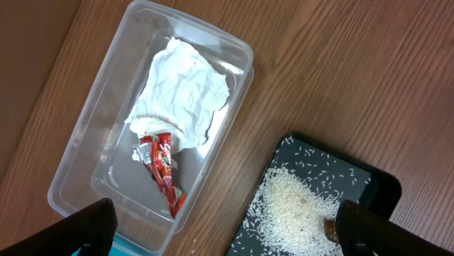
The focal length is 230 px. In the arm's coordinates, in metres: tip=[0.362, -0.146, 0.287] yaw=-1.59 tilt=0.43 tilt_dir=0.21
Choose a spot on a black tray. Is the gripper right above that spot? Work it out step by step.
Black tray: at (375, 177)
Going straight down, the gripper lands at: (244, 146)
Offset right in the picture ≈ 0.206 m
Offset up in the picture ≈ -0.045 m
Picture right, in the arm's axes = (cos(yaw), sin(yaw)) = (cos(-1.59), sin(-1.59)) = (-0.019, -1.000)
Picture up, in the arm's axes = (-sin(yaw), cos(yaw)) = (1.000, -0.019)
Move = offset right * picture right + offset up * picture up = 0.206 * (-0.019, -1.000) + (-0.045) * (1.000, -0.019) = (-0.049, -0.205) m
New position = tip + move = (0.362, -0.146) + (-0.049, -0.205) = (0.313, -0.351) m
Distance to move = sqrt((-0.049)^2 + (-0.205)^2) = 0.211 m
Lined up (within 0.02 m)? 0.211 >= 0.02, so no
